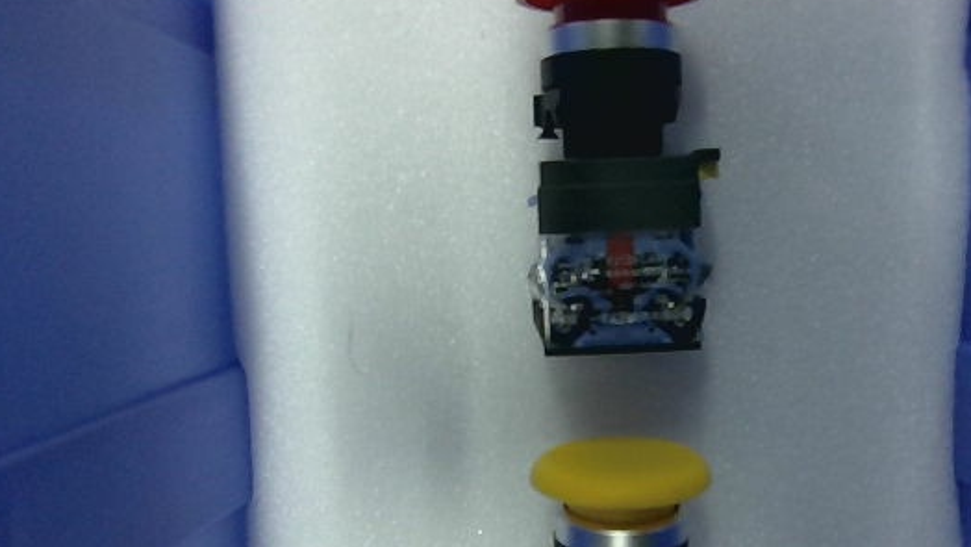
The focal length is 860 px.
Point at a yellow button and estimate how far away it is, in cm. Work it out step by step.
Pixel: (617, 471)
Edges: (532, 474), (708, 474)
Size in pixels = 708 - 532 = 176 px
True size ~ 3.9 cm
Distance = focal length * true size / size in pixels = 860 * 3.9 / 176 = 19.1 cm
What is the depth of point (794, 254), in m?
0.201
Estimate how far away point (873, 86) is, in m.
0.197
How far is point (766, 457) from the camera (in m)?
0.207
